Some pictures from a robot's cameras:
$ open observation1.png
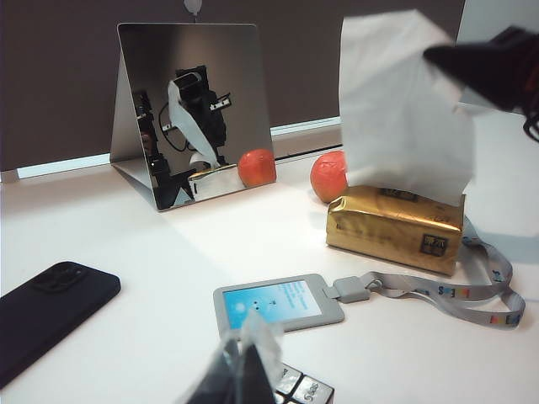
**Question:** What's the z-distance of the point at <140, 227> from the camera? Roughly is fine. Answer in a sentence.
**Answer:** From the lens, the point at <140, 227> is about 0.47 metres away.

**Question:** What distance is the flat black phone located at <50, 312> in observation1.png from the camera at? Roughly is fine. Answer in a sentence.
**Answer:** The depth of the flat black phone located at <50, 312> in observation1.png is 0.32 metres.

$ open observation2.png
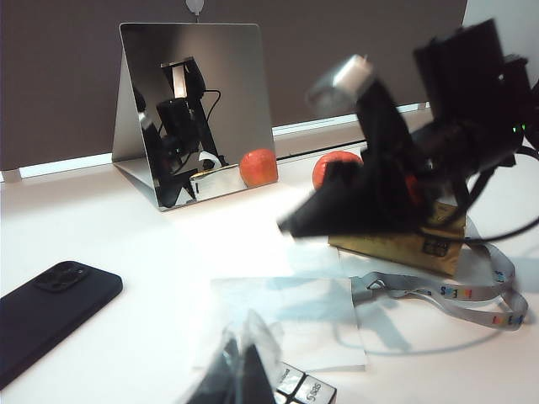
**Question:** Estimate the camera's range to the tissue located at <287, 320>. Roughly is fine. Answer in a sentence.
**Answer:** Along the camera's viewing axis, the tissue located at <287, 320> is 0.33 metres out.

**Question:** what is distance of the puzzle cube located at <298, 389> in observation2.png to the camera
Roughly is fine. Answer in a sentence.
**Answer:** Seen from the camera, the puzzle cube located at <298, 389> in observation2.png lies at a depth of 0.21 metres.

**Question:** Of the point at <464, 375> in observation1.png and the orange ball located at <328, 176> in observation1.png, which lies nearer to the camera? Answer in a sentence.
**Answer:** Out of the point at <464, 375> in observation1.png and the orange ball located at <328, 176> in observation1.png, closest to the camera is the point at <464, 375> in observation1.png.

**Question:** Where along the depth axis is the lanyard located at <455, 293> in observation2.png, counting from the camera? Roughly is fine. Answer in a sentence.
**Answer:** The camera is separated from the lanyard located at <455, 293> in observation2.png by 0.35 metres.

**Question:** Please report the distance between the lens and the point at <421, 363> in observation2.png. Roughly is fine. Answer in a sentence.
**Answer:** The camera is separated from the point at <421, 363> in observation2.png by 0.29 metres.

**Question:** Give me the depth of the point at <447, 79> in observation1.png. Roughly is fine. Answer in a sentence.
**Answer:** The point at <447, 79> in observation1.png is at a depth of 0.33 metres.

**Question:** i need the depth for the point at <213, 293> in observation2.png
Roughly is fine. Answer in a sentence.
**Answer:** The camera's distance to the point at <213, 293> in observation2.png comes out to 0.36 metres.

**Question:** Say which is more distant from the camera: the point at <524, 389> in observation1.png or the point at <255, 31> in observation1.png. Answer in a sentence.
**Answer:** Looking at the point at <524, 389> in observation1.png and the point at <255, 31> in observation1.png, the one further back is the point at <255, 31> in observation1.png.

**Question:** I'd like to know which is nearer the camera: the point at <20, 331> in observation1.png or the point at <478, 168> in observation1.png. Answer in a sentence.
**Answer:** Of the point at <20, 331> in observation1.png and the point at <478, 168> in observation1.png, the shallower in depth is the point at <20, 331> in observation1.png.

